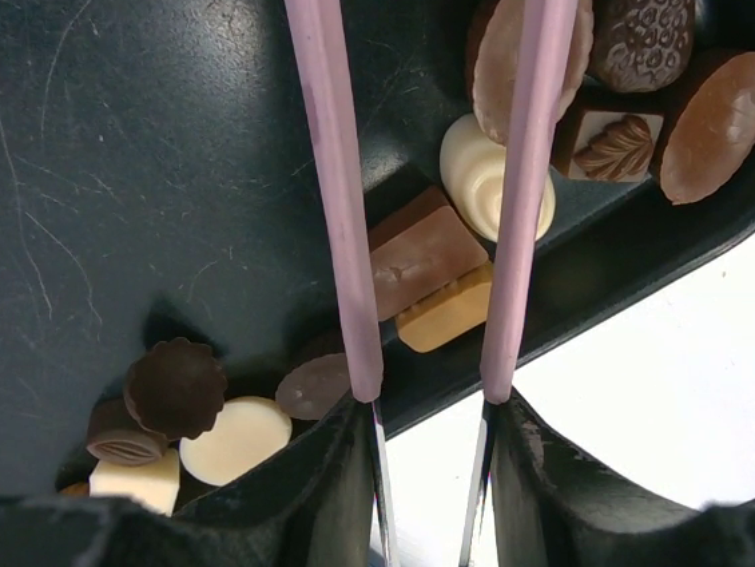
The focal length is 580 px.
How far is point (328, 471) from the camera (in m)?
0.086
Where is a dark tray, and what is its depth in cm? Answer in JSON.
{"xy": [95, 223], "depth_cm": 14.7}
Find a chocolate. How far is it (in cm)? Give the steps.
Location: (178, 379)
Endpoints: (127, 374), (222, 402)
Span in pixels = √((222 - 127)² + (402 - 374)²) = 99 px
Actual span ≈ 2.8 cm
Distance from the camera = focal length · actual span / span in pixels = 580 · 2.8 / 99 = 16.4 cm
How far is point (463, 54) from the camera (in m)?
0.132
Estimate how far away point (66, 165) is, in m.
0.136
